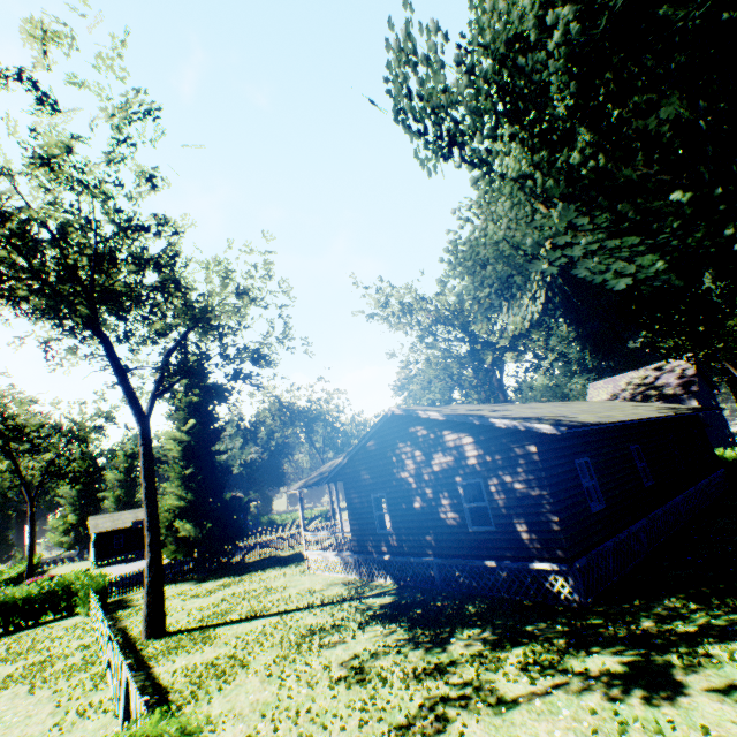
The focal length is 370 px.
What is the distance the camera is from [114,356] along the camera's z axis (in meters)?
16.8

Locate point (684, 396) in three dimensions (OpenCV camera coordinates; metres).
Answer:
(32.81, 2.93, 38.25)

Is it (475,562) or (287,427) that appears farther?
(287,427)

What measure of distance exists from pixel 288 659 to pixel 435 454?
7.49m

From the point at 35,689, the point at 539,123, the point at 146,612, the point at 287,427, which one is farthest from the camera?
the point at 287,427

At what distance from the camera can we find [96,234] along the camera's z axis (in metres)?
13.6

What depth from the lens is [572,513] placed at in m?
10.6

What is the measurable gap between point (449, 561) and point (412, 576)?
375 cm

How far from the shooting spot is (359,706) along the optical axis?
23.5 ft

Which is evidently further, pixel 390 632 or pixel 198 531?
pixel 198 531

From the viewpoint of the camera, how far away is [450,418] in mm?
12398

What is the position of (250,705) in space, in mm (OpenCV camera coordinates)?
(-2542, 7255, 7938)

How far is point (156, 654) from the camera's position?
11930 mm

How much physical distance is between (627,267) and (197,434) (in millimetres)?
27584

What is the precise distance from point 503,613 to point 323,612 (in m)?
6.47

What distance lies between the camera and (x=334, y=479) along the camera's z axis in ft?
60.9

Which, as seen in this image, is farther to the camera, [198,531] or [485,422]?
[198,531]

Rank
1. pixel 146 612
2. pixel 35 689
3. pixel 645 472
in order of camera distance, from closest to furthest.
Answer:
pixel 35 689, pixel 146 612, pixel 645 472

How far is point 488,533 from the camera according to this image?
11672 millimetres

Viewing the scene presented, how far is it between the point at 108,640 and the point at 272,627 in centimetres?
474

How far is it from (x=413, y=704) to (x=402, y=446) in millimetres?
8640

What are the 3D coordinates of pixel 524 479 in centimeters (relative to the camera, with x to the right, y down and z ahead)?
(458, 326, 1082)

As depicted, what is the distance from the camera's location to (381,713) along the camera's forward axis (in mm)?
6805
